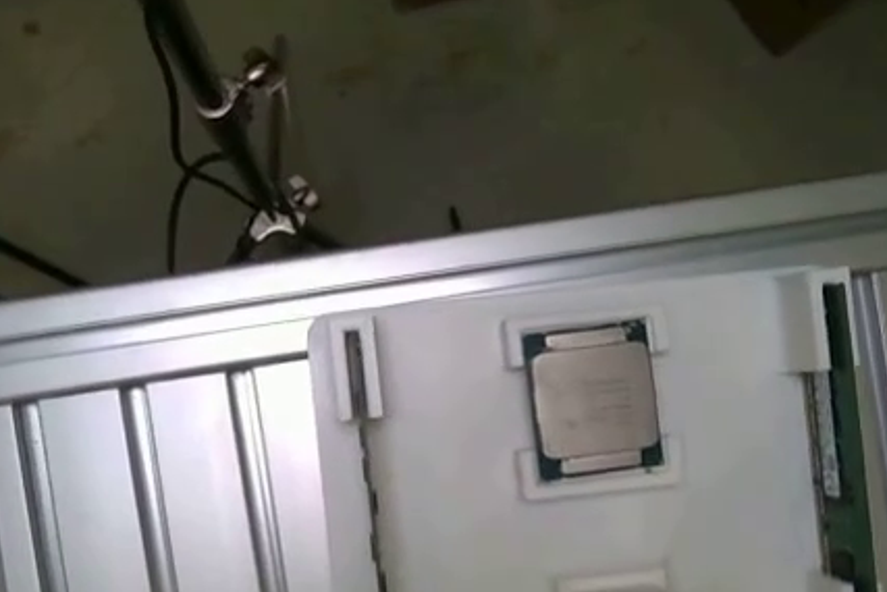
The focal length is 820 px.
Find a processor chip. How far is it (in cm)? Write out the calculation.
Location: (588, 377)
Edge pixels: (584, 328), (602, 472)
Size in pixels = √((602 - 584)² + (472 - 328)²) = 145 px
Actual size ≈ 5.1 cm
Depth = focal length · actual size / size in pixels = 820 · 5.1 / 145 = 28.8 cm
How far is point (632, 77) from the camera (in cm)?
117.4
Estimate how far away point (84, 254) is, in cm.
112.9
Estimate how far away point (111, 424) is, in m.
0.30
